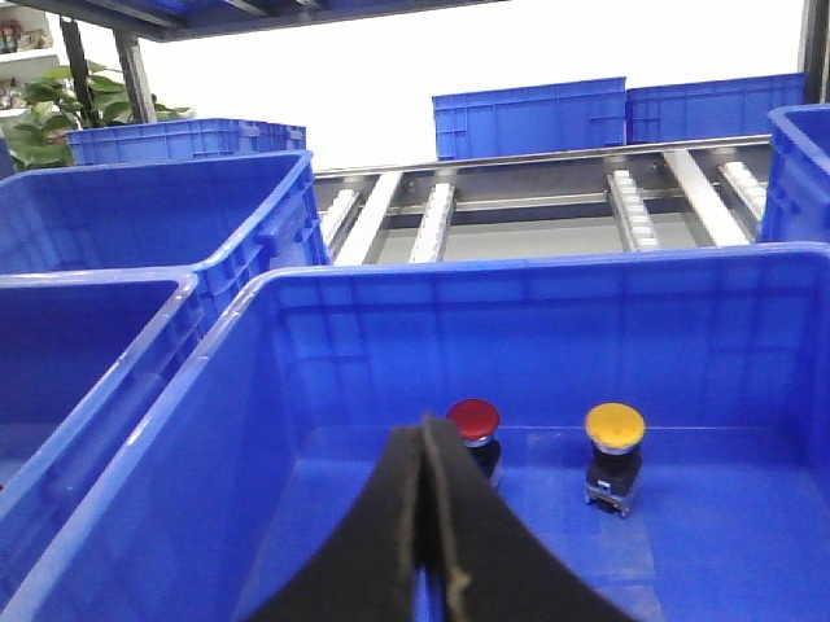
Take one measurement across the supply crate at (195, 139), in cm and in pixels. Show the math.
Actual size ≈ 68.3 cm
Edges: (72, 147), (305, 132)
Size in the image = √((305 − 72)² + (147 − 132)²) = 233 px
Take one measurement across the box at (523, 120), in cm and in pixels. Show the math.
Actual size ≈ 42.0 cm
Edges: (436, 129), (624, 110)
Size in the image = √((624 − 436)² + (129 − 110)²) = 189 px
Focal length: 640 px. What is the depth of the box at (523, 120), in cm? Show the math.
Distance = focal length × actual size ÷ size in the image = 640 × 42.0 ÷ 189 = 142.2 cm
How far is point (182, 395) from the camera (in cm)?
38.4
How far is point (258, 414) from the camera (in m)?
0.48
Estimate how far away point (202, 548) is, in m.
0.39
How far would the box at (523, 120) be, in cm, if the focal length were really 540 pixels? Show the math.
Distance = focal length × actual size ÷ size in the image = 540 × 42.0 ÷ 189 = 120.0 cm
